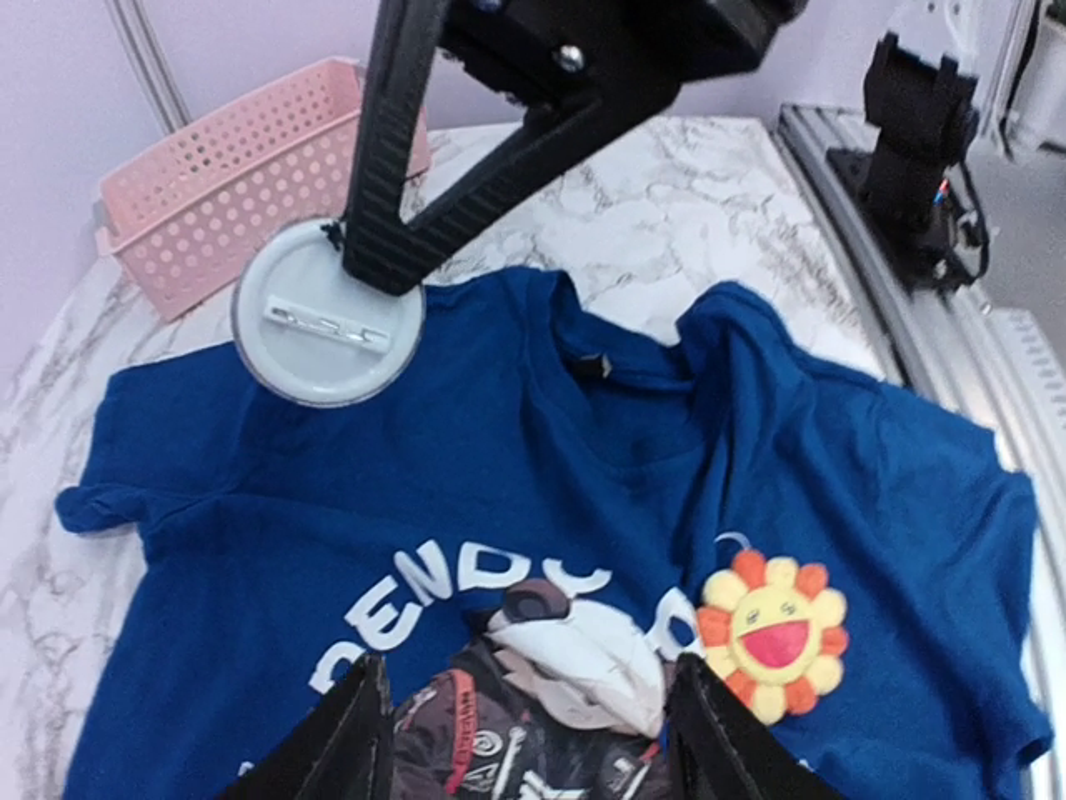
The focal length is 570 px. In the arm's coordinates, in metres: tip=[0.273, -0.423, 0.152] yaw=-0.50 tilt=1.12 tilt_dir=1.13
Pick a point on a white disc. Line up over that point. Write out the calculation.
White disc: pixel (323, 340)
Going straight down, the gripper lands at: (566, 735)
Offset right in the picture ≈ -0.043 m
Offset up in the picture ≈ 0.066 m
Picture right, in the arm's axes = (cos(yaw), sin(yaw)) = (cos(-0.50), sin(-0.50)) = (0.878, -0.479)
Picture up, in the arm's axes = (-sin(yaw), cos(yaw)) = (0.479, 0.878)
Move = offset right · picture right + offset up · picture up = -0.043 · (0.878, -0.479) + 0.066 · (0.479, 0.878) = (-0.006, 0.079) m
Goal = tip + move = (0.273, -0.423) + (-0.006, 0.079) = (0.267, -0.344) m
Length of the move = √((-0.006)² + 0.079²) = 0.079 m
Lined up before moving (within 0.02 m)? 0.079 ≥ 0.02, so no
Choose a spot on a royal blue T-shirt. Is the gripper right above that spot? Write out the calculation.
Royal blue T-shirt: pixel (560, 449)
Going straight down, the gripper lands at: (566, 735)
Offset right in the picture ≈ 0.002 m
Offset up in the picture ≈ 0.124 m
Picture right, in the arm's axes = (cos(yaw), sin(yaw)) = (cos(-0.50), sin(-0.50)) = (0.878, -0.479)
Picture up, in the arm's axes = (-sin(yaw), cos(yaw)) = (0.479, 0.878)
Move = offset right · picture right + offset up · picture up = 0.002 · (0.878, -0.479) + 0.124 · (0.479, 0.878) = (0.061, 0.108) m
Goal = tip + move = (0.273, -0.423) + (0.061, 0.108) = (0.334, -0.315) m
Length of the move = √(0.061² + 0.108²) = 0.124 m
Lined up (within 0.02 m)? 0.124 ≥ 0.02, so no
